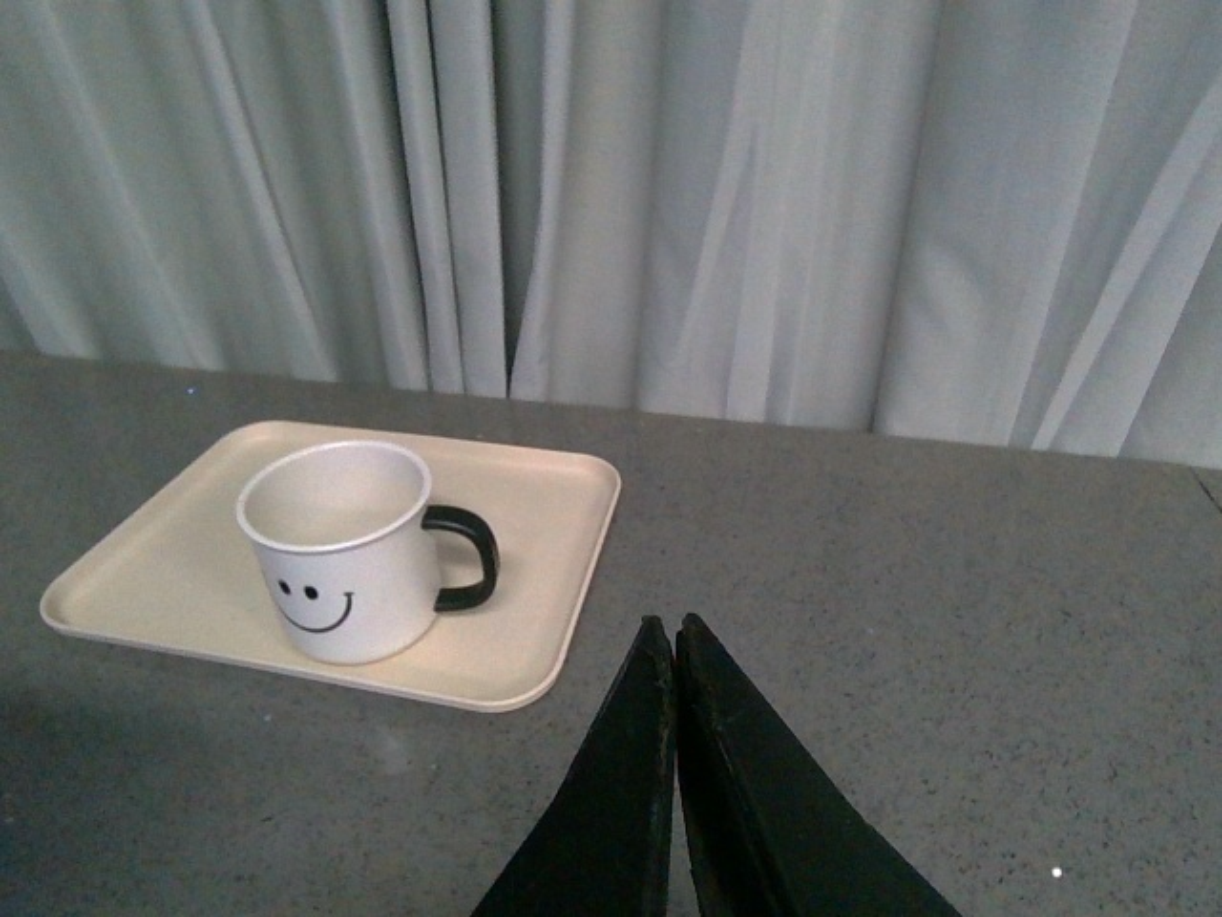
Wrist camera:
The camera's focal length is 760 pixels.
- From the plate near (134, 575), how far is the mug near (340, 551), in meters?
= 0.211
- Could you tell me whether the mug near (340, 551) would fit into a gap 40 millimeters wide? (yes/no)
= no
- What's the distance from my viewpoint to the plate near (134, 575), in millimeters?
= 462
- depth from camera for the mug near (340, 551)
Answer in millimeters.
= 342
